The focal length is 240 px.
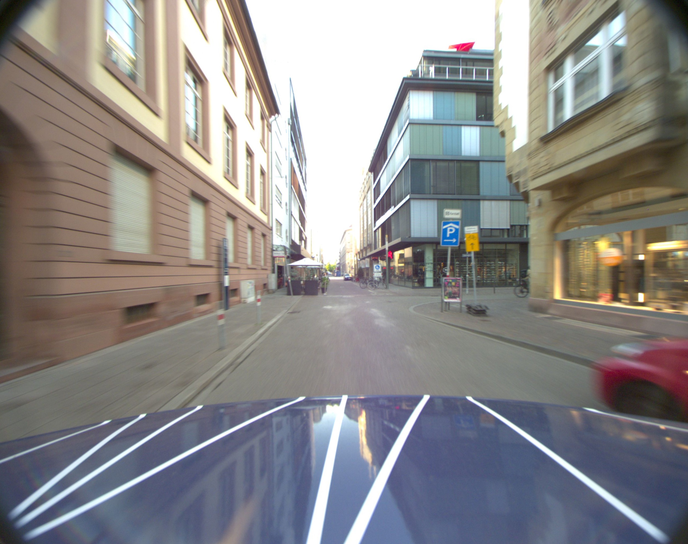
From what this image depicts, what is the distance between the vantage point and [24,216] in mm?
3707

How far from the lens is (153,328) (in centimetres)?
590

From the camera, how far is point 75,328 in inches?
162

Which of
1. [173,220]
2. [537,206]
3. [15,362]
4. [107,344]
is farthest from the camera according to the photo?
[537,206]

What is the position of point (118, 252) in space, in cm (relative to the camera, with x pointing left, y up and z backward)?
(494, 49, -527)

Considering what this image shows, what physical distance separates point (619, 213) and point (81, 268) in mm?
14319

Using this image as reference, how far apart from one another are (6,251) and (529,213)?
42.5 ft

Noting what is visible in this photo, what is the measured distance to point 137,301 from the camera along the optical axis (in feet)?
17.7

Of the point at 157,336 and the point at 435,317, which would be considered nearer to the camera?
the point at 157,336

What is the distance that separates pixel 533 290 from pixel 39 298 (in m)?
12.0

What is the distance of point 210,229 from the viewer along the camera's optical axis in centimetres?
888

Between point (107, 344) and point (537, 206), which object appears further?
point (537, 206)

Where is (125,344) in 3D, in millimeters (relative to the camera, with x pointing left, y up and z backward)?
(4625, -1470, -5080)

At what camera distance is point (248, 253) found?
13.5 m

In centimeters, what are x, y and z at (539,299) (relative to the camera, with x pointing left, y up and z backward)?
(-644, -82, -801)

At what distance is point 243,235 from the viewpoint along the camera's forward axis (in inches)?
480

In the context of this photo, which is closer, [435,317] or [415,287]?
[435,317]

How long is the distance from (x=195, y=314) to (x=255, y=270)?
668cm

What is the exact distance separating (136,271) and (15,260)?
1801 millimetres

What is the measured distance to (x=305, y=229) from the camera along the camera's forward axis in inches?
1689

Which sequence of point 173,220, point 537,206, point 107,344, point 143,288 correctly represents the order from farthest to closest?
1. point 537,206
2. point 173,220
3. point 143,288
4. point 107,344

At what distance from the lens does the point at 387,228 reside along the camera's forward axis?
27.7 metres

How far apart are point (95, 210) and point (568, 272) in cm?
1208
